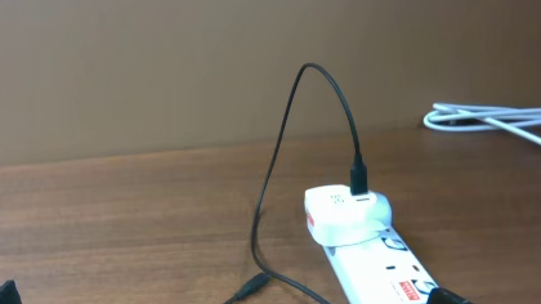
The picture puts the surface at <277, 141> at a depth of 63.9cm.
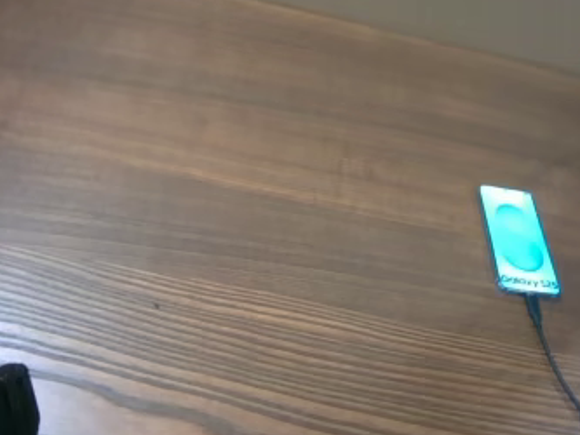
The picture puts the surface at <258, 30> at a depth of 79.4cm.
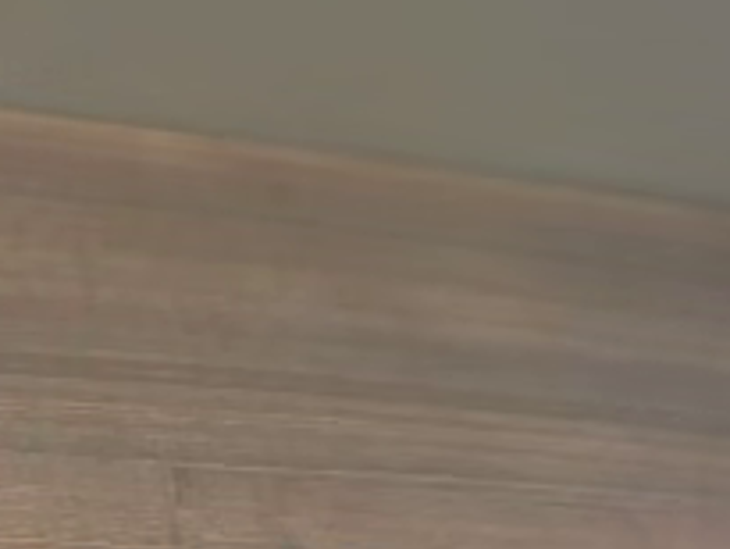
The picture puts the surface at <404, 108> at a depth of 66.3cm.
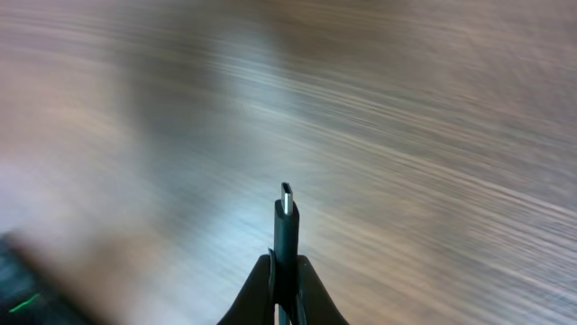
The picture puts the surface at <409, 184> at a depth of 14.9cm.
